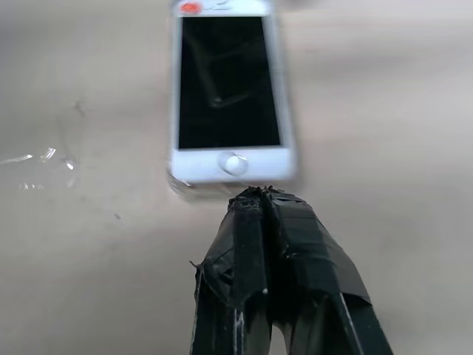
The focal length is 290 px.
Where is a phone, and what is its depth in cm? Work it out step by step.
Location: (232, 136)
Endpoints: (172, 93), (285, 89)
Size in the image = √((285 - 172)² + (93 - 89)²) = 113 px
Real size ≈ 6.0 cm
Distance from the camera = focal length × real size / size in the image = 290 × 6.0 / 113 = 15.4 cm
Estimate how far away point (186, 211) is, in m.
0.135
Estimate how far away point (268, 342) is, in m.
0.060
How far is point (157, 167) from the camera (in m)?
0.141
